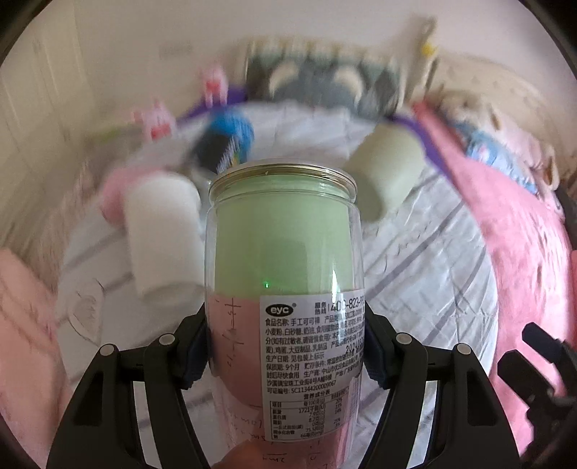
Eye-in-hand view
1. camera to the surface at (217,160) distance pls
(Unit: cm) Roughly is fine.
Estimated at 18cm.
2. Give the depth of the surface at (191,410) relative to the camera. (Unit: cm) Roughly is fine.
Depth: 11cm.
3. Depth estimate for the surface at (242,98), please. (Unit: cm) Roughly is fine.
Around 76cm.
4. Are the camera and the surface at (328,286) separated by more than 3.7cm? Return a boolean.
True
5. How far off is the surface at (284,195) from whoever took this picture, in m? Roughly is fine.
I'd estimate 0.07m.
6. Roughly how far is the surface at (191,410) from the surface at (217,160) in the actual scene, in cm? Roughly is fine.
Straight line: 21cm.
